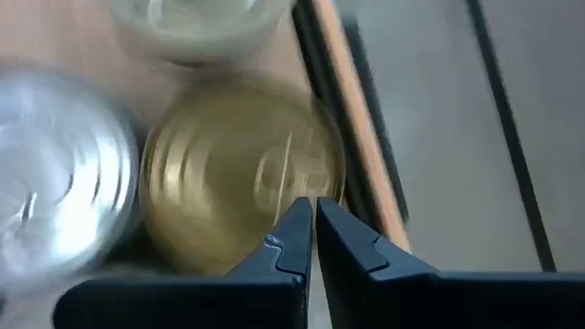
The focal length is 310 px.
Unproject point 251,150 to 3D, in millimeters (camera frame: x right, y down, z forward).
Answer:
(-18, -6, 138)

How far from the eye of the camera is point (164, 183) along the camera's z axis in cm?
12.9

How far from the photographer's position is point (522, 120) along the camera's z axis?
1208 millimetres

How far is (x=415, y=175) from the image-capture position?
1084 mm

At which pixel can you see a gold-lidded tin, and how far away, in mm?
(240, 177), 136 mm

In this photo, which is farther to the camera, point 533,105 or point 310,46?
point 533,105

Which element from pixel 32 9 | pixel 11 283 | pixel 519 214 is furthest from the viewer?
pixel 519 214

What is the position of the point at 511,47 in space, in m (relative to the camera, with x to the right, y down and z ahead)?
(0.872, -0.465, 1.219)

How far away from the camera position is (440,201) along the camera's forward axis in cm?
110.2

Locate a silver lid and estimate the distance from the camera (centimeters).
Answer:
[45, 172], 12.3 centimeters

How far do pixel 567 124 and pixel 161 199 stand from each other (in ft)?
5.322

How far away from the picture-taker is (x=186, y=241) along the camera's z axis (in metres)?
0.127

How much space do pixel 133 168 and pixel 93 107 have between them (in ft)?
0.103

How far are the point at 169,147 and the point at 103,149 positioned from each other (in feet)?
0.088

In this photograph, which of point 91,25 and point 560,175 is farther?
point 560,175

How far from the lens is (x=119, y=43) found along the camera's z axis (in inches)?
7.47

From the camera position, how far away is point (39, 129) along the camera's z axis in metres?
0.124

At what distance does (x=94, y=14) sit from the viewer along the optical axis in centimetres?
18.8

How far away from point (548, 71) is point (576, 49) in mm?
173
